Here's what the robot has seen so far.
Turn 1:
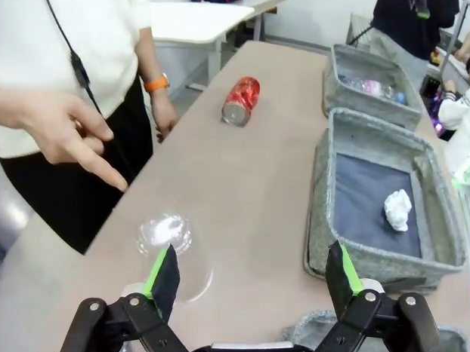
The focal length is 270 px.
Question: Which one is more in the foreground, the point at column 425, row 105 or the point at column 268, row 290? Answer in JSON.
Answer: {"result": "point at column 268, row 290"}

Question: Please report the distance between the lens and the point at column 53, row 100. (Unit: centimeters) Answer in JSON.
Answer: {"result_cm": 27.0}

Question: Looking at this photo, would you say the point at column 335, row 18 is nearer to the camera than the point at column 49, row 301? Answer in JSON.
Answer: {"result": false}

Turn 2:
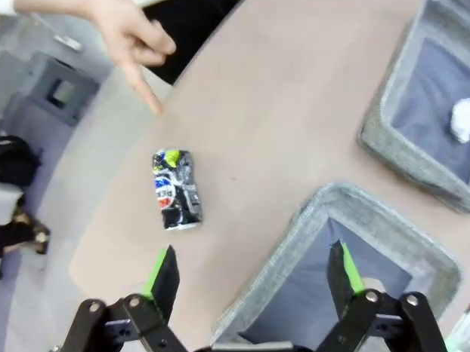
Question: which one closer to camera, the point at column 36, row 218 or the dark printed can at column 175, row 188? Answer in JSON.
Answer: {"result": "dark printed can at column 175, row 188"}

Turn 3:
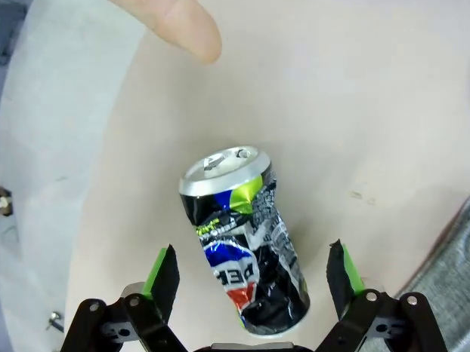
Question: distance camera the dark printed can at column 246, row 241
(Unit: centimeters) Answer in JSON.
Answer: {"result_cm": 14.0}

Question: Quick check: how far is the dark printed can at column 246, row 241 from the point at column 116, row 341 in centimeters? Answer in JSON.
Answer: {"result_cm": 8.1}

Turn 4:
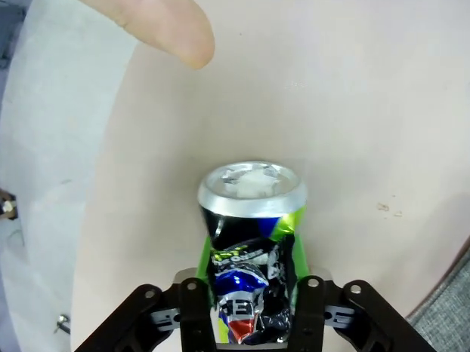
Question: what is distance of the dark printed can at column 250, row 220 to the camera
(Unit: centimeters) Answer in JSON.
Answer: {"result_cm": 11.8}

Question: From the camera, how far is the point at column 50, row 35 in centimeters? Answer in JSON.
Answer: {"result_cm": 93.0}

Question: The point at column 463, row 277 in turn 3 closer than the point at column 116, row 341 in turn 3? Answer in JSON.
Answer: {"result": false}

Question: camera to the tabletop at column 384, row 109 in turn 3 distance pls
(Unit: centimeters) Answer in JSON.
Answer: {"result_cm": 15.4}

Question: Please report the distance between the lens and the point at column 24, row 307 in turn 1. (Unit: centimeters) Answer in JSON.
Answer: {"result_cm": 97.4}

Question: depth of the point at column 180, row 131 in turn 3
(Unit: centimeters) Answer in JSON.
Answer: {"result_cm": 16.6}

